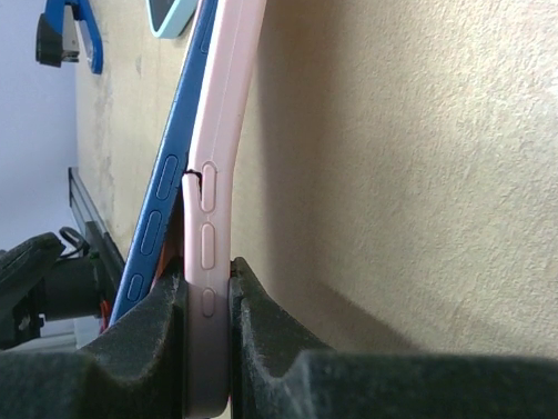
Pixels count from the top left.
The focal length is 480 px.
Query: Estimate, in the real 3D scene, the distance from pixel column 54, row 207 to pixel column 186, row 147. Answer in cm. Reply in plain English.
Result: Best guess: 66.2 cm.
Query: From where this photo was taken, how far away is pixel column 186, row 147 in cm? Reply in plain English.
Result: About 11.9 cm.
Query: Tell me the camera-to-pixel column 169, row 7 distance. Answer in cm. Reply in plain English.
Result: It's roughly 24.2 cm from the lens.
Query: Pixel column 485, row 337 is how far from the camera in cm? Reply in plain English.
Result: Roughly 11.3 cm from the viewpoint.
